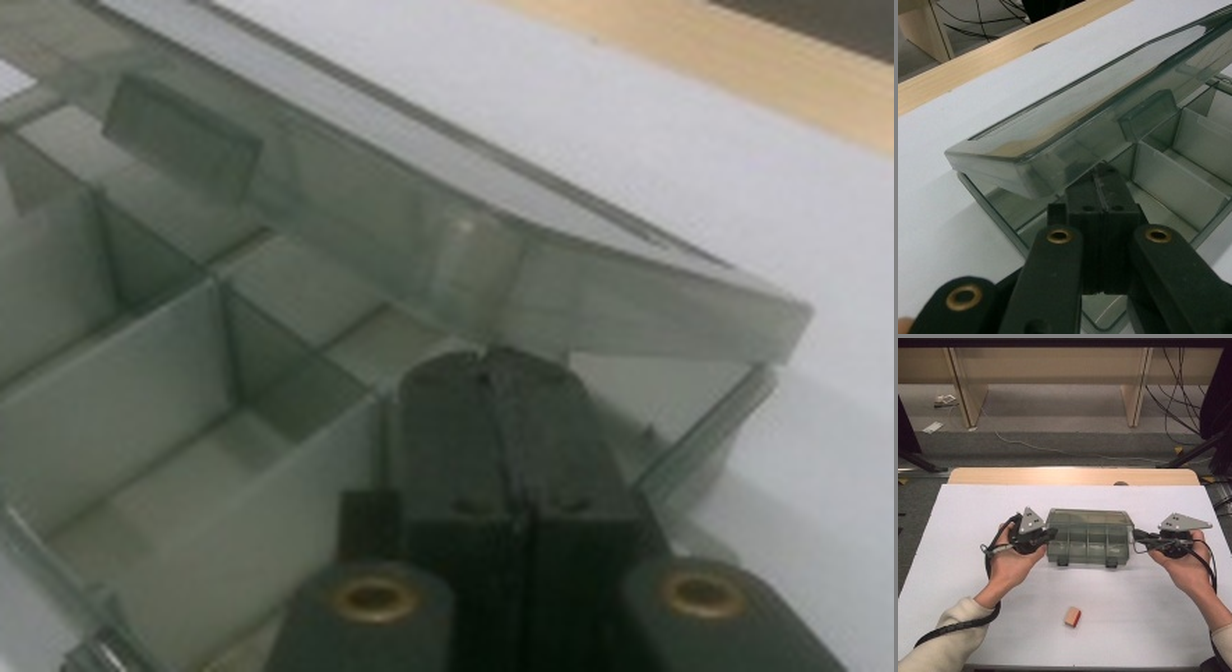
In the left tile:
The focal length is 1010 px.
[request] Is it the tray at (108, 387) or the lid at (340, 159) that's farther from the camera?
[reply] the tray
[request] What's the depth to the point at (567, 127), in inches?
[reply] 13.3 inches
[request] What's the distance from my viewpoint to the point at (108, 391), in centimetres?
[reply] 20.3 centimetres
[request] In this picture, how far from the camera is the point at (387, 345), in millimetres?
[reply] 259 millimetres
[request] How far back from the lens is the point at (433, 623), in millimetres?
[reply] 67 millimetres
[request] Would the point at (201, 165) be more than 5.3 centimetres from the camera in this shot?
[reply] yes
